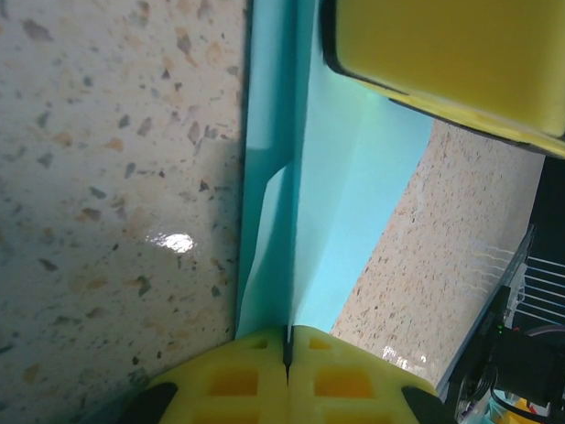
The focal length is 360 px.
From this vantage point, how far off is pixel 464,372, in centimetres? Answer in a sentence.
The camera is separated from pixel 464,372 by 32.2 centimetres.

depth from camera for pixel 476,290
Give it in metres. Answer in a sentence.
From where the picture was taken, pixel 476,290 is about 0.316 metres away.

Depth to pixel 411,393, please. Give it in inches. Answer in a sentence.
The distance from the camera to pixel 411,393 is 2.4 inches.

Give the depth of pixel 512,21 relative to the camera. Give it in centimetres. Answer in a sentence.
Relative to the camera, pixel 512,21 sits at a depth of 5.0 centimetres.

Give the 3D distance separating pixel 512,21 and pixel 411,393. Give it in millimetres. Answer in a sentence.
Pixel 411,393 lies at a distance from pixel 512,21 of about 60 millimetres.

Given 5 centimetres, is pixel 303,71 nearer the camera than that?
no

